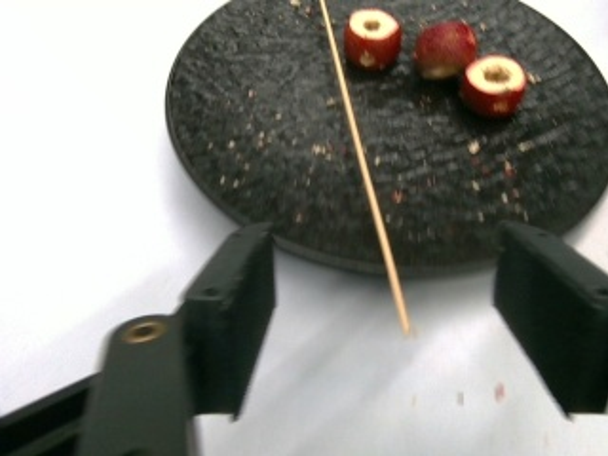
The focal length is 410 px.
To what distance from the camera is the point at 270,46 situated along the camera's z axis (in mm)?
219

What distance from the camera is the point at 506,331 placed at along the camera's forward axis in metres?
0.150

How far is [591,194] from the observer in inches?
6.07

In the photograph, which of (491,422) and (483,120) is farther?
(483,120)

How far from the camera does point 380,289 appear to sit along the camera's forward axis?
0.160 m

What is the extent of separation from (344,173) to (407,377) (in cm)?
8.6

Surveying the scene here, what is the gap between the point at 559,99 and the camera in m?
0.190

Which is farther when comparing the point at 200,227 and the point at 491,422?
the point at 200,227

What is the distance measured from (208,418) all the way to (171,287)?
5.1 centimetres

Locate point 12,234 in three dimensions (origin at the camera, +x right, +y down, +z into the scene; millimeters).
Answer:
(-119, 3, 181)

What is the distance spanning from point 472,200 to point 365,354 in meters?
0.077

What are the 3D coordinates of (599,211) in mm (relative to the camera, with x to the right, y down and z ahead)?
(135, -7, 175)

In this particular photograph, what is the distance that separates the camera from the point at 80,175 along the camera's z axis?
7.73 inches

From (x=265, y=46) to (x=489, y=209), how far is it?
0.141 meters

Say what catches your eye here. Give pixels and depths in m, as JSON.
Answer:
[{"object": "skewer", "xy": [371, 196], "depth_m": 0.167}]

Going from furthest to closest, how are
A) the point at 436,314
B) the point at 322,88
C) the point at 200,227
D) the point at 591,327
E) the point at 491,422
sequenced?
1. the point at 322,88
2. the point at 200,227
3. the point at 436,314
4. the point at 491,422
5. the point at 591,327

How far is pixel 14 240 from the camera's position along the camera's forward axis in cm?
17.9

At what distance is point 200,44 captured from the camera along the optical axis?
0.207 m
